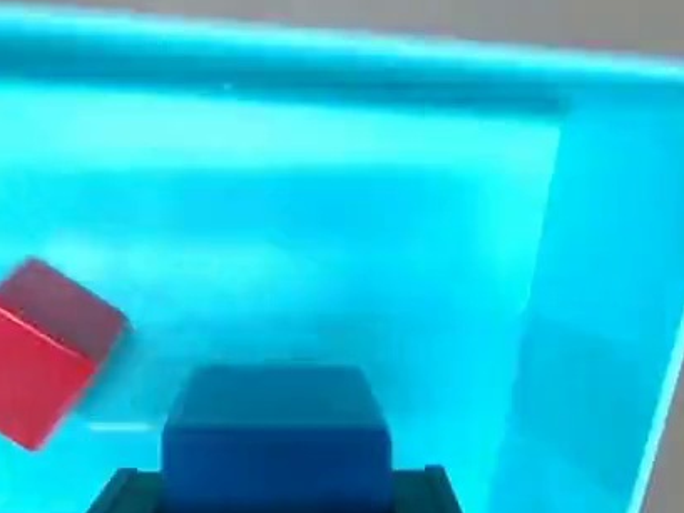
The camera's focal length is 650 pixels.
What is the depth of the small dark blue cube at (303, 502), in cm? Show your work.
Actual span ≈ 4.2 cm
Endpoints: (166, 502), (390, 502)
Apparent span = 390 - 166 = 224 px
Depth = focal length × actual span / apparent span = 650 × 4.2 / 224 = 12.2 cm
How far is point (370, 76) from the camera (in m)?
0.222
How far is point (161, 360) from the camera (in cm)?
29.7
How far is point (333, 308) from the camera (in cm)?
29.5
